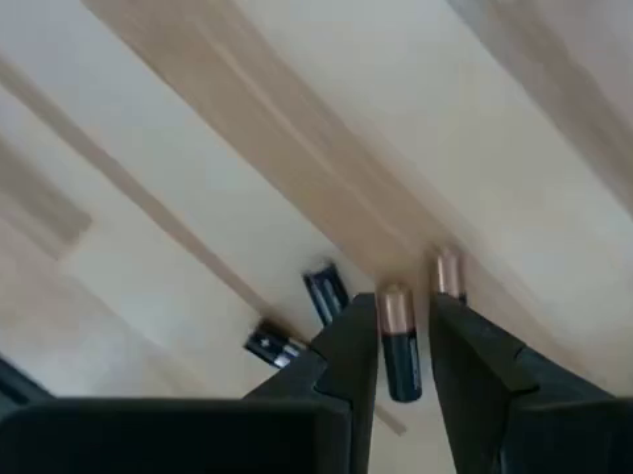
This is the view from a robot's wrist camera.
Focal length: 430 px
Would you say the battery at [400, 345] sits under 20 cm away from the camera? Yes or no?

yes

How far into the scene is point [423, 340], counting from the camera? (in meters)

0.179

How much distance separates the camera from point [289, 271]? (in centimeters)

17.7

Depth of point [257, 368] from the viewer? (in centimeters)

19.1

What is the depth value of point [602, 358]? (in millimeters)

170

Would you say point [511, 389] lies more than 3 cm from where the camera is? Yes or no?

yes

